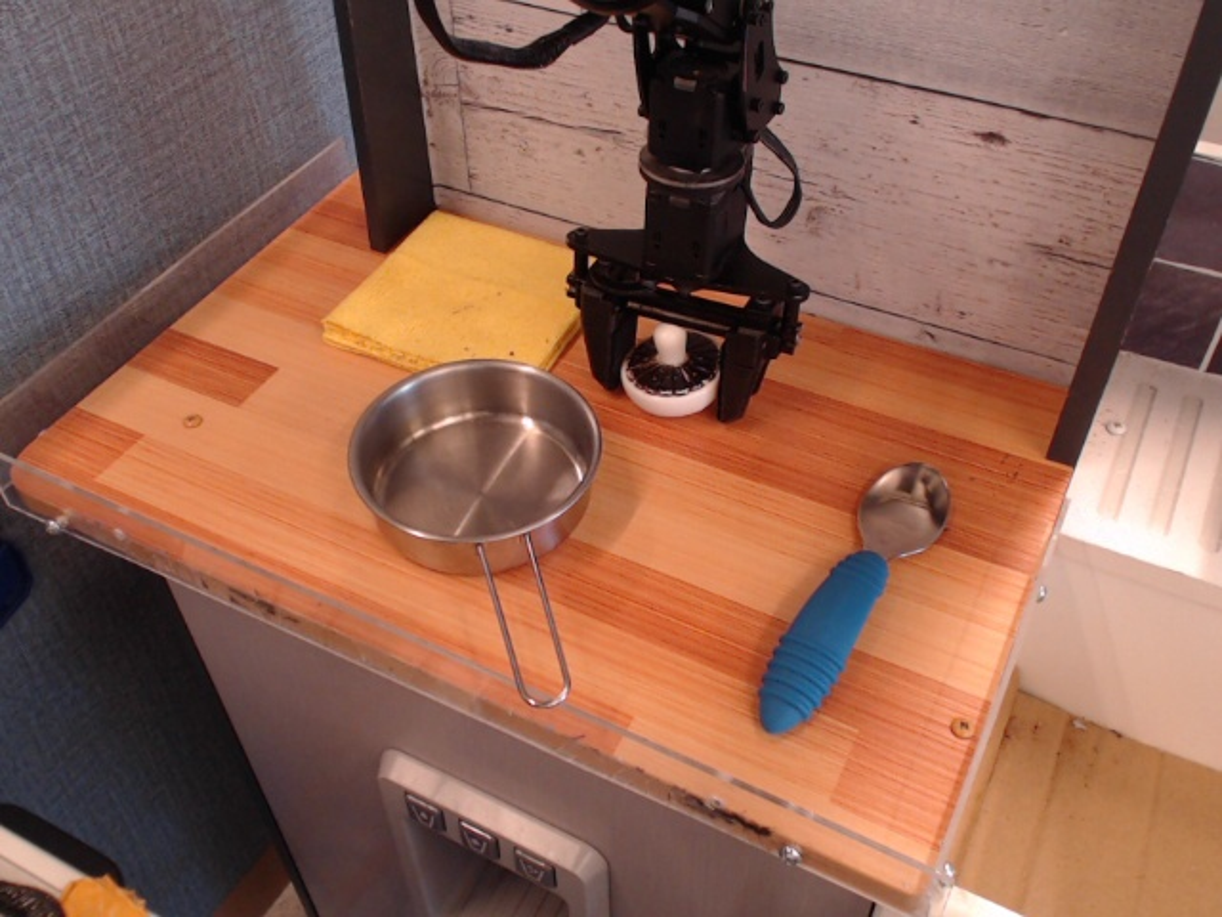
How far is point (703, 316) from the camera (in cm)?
47.3
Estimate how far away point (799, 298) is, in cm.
45.0
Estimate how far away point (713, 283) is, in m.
0.455
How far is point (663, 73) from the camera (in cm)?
41.3
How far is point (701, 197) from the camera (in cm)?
43.3
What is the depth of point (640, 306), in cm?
48.4
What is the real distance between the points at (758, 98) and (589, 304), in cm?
11.2
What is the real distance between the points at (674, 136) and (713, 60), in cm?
3.1
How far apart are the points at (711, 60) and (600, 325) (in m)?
0.117
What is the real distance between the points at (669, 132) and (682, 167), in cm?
1.4
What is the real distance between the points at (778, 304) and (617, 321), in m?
0.070
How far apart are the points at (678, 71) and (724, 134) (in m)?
0.027
